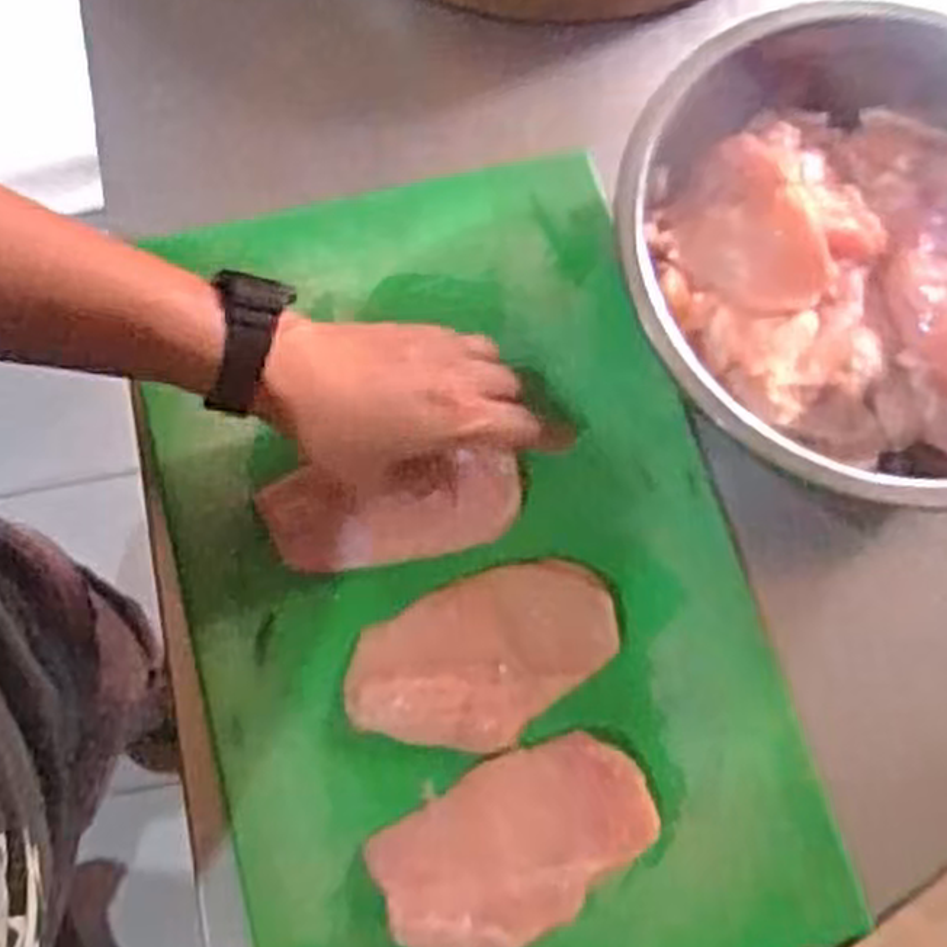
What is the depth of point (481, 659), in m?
0.588
